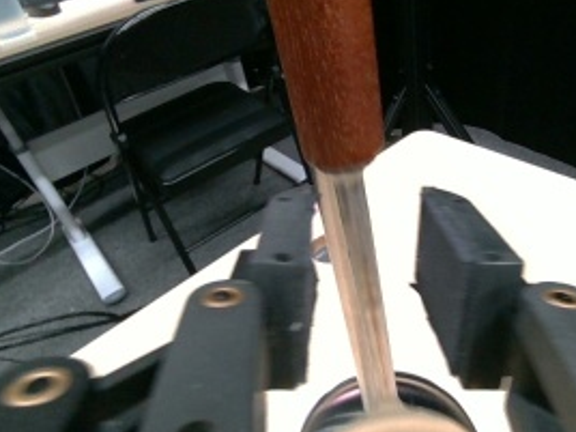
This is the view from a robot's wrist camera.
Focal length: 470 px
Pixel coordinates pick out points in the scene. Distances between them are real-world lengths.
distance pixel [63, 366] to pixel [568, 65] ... 50.3 inches
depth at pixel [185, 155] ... 45.8 inches
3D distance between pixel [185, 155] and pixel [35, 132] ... 36.9 inches
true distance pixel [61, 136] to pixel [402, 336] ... 57.7 inches
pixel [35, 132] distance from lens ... 70.9 inches
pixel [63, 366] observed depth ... 2.6 inches
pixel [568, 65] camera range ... 41.8 inches
